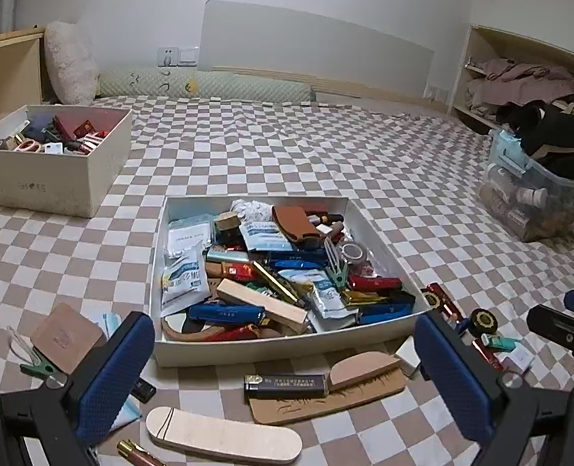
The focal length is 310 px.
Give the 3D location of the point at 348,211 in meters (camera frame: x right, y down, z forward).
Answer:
(0.108, -0.038, 0.537)

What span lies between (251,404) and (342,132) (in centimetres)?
90.9

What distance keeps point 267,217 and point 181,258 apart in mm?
157

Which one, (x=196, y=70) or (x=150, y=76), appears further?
(x=196, y=70)

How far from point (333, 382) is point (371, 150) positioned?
0.76m

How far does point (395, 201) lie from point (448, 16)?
137.8 cm

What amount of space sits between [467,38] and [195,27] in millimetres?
1449

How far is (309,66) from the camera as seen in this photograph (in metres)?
1.26

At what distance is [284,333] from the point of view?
1.018 ft

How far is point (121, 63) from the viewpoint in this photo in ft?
3.36

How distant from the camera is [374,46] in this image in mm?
1258

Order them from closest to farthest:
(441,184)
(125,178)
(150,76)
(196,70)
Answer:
(125,178) → (441,184) → (150,76) → (196,70)

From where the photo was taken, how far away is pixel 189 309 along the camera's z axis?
31.0cm

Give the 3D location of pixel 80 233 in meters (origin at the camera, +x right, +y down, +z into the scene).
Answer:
(-0.322, 0.003, 0.409)

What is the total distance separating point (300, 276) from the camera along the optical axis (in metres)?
0.36

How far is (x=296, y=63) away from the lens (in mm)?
1236

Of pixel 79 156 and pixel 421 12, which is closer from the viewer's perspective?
pixel 79 156

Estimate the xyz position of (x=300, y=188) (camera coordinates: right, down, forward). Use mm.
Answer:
(28, -92, 636)

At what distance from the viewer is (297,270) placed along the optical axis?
38.5 centimetres

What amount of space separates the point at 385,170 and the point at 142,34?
1.08 metres

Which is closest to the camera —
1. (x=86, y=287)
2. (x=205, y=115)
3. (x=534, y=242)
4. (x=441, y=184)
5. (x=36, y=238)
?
(x=86, y=287)

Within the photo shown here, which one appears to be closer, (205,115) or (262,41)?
(205,115)

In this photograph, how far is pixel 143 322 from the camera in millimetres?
99
